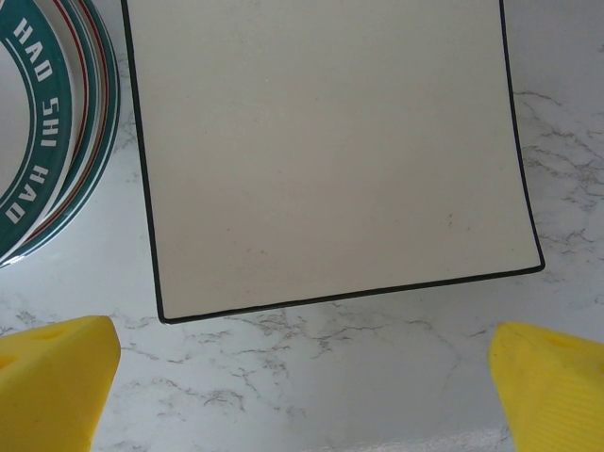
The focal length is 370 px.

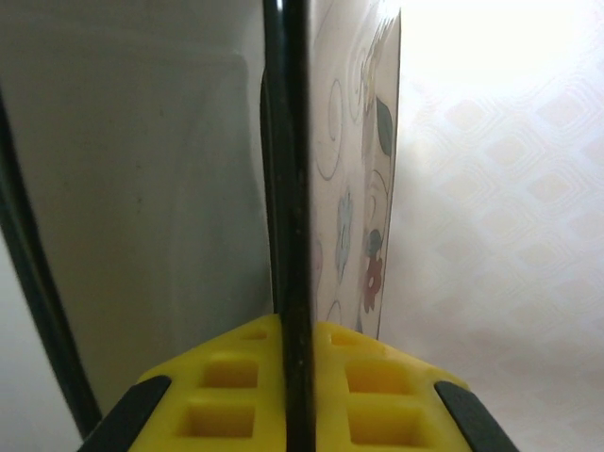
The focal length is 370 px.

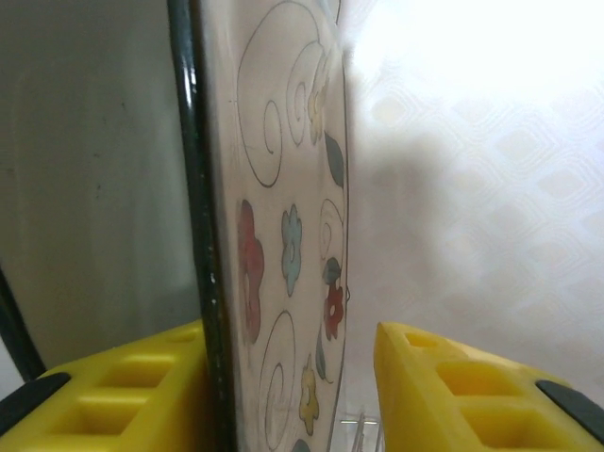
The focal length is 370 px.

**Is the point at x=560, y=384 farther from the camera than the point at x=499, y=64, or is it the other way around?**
The point at x=499, y=64.

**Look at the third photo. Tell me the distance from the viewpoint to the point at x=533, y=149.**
29.9 cm.

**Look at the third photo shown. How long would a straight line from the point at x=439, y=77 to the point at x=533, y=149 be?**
9.7 cm.

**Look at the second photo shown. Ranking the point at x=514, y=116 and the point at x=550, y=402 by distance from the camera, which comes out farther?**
The point at x=550, y=402.

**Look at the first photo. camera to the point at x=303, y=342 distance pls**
23.2 cm.

